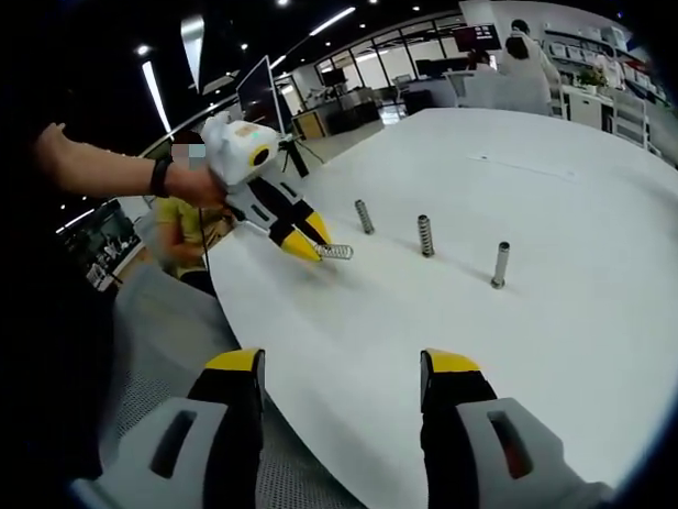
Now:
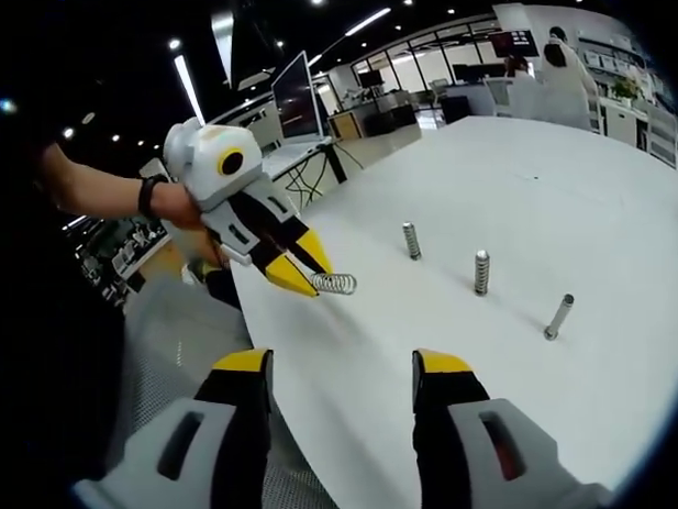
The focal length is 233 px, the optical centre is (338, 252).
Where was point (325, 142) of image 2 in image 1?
[287, 139]
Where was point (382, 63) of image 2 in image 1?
[346, 61]
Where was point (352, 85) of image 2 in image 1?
[315, 84]
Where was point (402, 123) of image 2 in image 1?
[366, 120]
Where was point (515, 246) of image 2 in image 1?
[461, 215]
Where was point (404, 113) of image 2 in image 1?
[368, 110]
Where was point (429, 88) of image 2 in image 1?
[392, 84]
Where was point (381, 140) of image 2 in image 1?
[345, 137]
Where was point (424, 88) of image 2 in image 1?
[387, 84]
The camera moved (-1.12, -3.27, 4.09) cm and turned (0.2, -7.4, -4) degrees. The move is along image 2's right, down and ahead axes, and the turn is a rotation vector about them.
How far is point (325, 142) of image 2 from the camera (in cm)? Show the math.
Same point in image 1: (287, 139)
Lens distortion: too large to triangulate
Estimated depth: about 51.0 cm
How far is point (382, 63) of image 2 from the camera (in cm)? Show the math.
Same point in image 1: (346, 61)
Lens distortion: too large to triangulate
Estimated depth: about 452.6 cm
